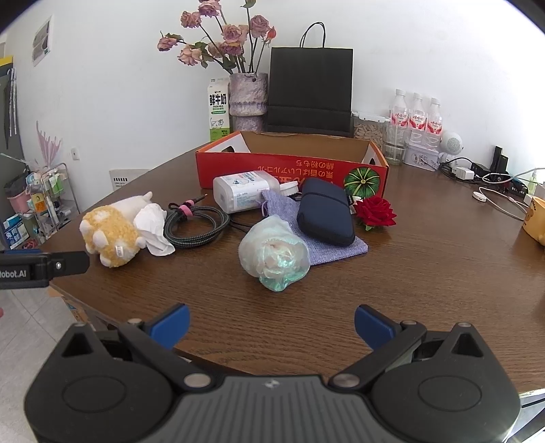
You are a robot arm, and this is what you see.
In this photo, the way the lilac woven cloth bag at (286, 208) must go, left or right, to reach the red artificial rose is right.
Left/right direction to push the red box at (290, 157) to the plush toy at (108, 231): left.
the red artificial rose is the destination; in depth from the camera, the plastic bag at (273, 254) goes farther
